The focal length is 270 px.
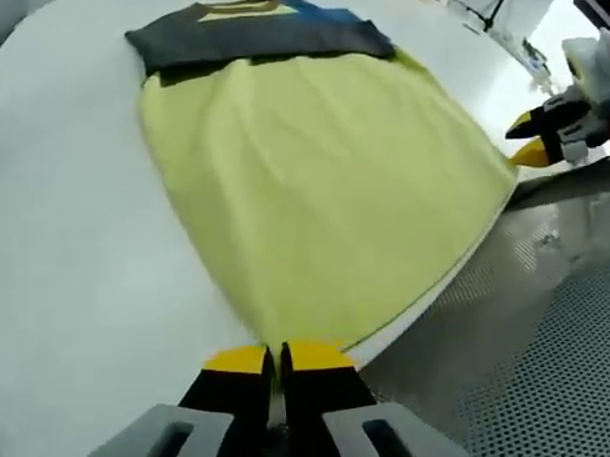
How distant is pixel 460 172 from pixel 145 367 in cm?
28.0

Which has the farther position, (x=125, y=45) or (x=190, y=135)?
(x=125, y=45)

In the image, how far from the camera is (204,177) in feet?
0.486

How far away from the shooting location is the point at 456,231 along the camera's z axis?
0.183 metres

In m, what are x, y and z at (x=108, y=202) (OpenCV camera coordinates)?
(-0.119, -0.015, 0.129)

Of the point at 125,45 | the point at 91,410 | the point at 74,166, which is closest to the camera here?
the point at 91,410

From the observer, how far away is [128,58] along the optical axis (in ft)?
0.616

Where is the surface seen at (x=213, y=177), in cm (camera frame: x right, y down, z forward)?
(-5.4, -3.0, 15.0)

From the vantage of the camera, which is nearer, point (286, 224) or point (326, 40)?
point (286, 224)

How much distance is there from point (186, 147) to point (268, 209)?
0.223ft

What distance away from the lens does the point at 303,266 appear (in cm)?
14.3

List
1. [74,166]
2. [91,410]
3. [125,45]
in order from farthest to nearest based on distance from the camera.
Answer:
1. [125,45]
2. [74,166]
3. [91,410]

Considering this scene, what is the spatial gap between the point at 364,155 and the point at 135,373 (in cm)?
20.2

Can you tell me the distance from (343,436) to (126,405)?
0.372 ft

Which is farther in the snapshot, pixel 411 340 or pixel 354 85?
pixel 354 85

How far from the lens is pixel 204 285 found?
126 millimetres

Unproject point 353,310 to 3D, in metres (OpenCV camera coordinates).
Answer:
(0.027, 0.045, 0.139)

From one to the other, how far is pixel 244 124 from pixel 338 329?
0.478 ft

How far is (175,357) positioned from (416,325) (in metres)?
0.137

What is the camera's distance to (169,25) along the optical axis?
0.720ft

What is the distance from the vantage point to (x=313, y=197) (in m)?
0.162

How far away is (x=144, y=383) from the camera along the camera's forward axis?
0.319ft

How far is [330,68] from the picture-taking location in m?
0.235
